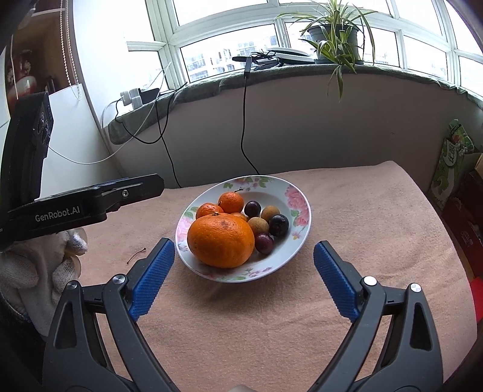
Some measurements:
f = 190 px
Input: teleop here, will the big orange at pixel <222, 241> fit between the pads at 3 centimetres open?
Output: No.
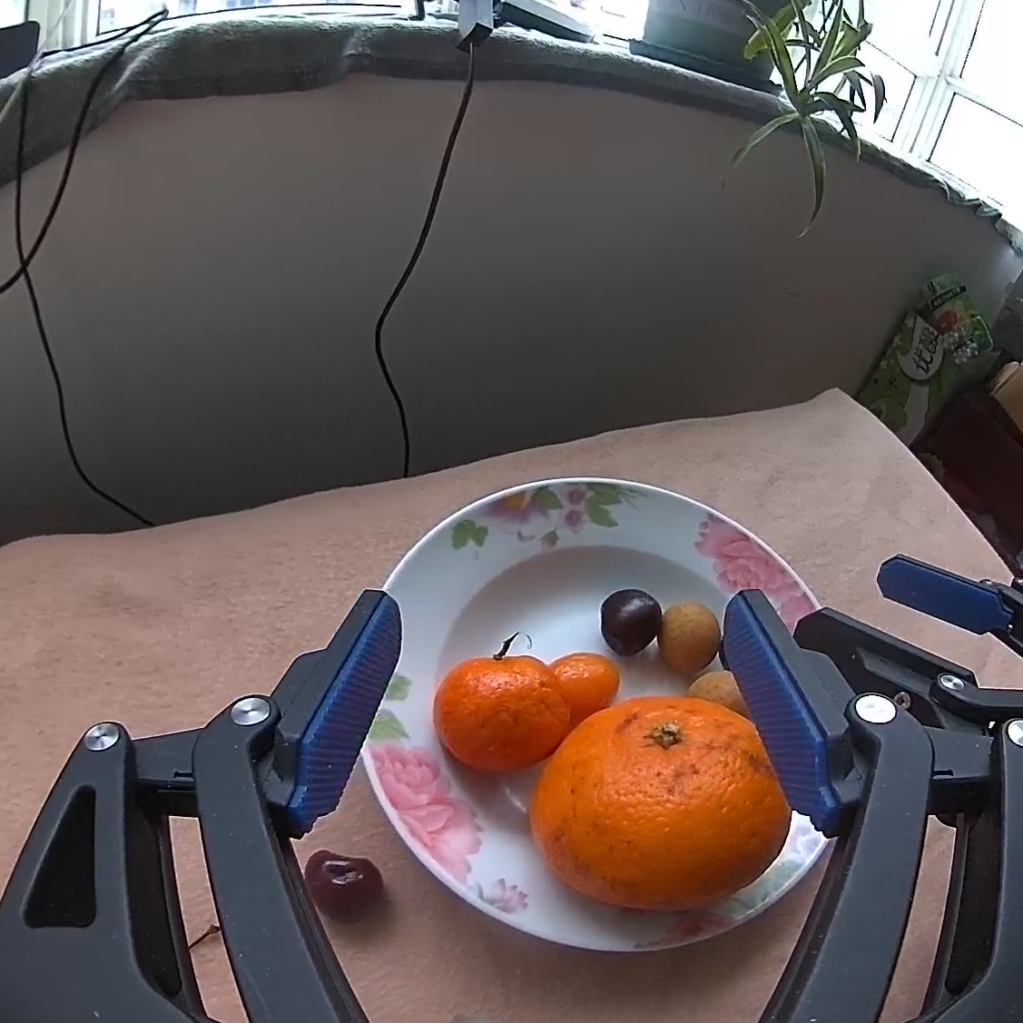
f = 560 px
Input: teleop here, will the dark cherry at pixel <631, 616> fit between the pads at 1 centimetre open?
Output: No.
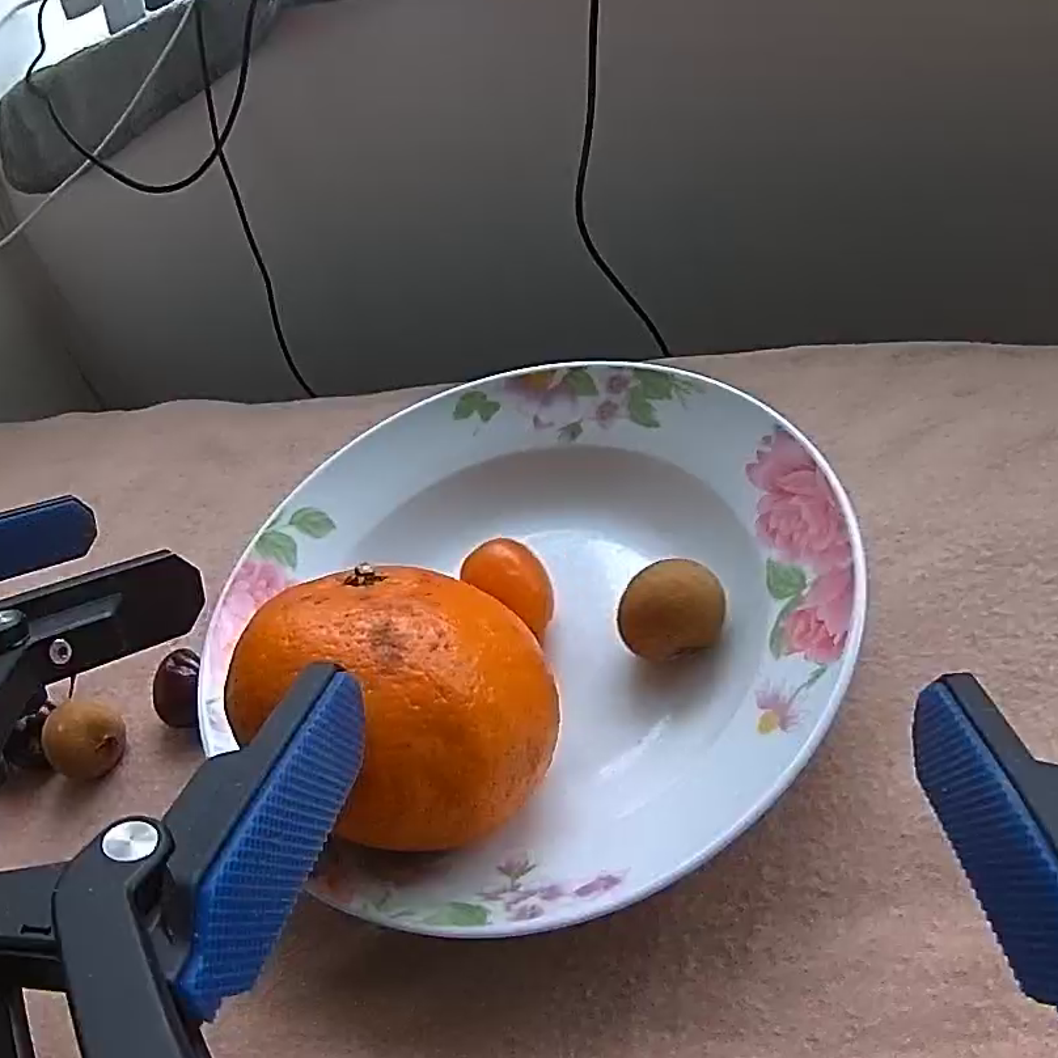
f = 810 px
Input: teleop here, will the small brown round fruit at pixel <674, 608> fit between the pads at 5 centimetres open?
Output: Yes.
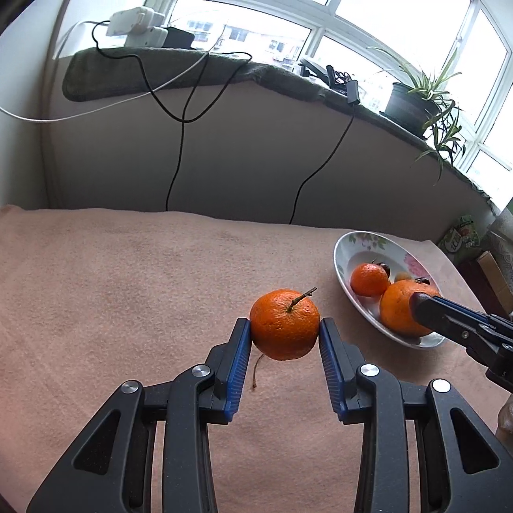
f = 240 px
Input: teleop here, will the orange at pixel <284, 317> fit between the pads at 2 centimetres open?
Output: No.
